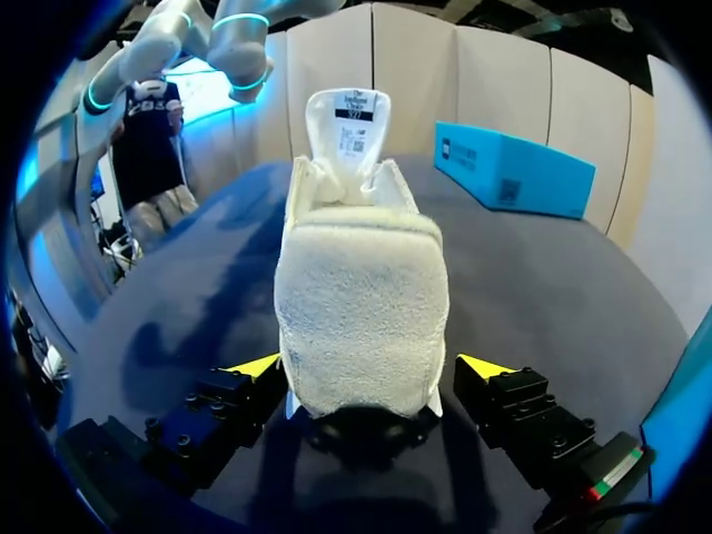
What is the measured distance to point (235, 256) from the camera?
0.263 meters

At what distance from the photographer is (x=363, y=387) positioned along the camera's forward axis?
0.068 m

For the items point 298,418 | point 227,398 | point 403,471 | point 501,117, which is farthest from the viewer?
point 501,117

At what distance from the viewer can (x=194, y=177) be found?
1.593 meters

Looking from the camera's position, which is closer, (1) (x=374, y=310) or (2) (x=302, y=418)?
(1) (x=374, y=310)

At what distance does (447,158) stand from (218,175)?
6.567 ft

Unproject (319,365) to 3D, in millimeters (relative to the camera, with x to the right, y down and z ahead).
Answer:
(-16, 29, 68)

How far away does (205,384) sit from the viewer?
0.061 m

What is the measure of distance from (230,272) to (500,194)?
434 millimetres

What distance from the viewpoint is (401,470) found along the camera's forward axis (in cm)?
9.5

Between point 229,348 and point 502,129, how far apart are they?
208.1 cm

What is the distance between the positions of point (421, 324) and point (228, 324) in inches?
7.19

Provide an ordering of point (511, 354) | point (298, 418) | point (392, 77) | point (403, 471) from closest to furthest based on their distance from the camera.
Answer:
1. point (403, 471)
2. point (298, 418)
3. point (511, 354)
4. point (392, 77)

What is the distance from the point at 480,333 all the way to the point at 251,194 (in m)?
0.534

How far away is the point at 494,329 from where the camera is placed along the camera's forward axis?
0.171 meters

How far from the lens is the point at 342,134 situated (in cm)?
17.2

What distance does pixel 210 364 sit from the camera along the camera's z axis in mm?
143

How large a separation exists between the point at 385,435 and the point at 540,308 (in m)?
0.183

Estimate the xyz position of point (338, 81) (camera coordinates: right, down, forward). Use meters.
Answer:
(-0.229, -1.341, 1.220)

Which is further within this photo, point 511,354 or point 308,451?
point 511,354

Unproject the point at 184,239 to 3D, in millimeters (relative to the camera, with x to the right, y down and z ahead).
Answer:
(-334, -61, 317)

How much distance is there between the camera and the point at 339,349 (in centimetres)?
6.7

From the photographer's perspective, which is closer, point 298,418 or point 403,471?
point 403,471
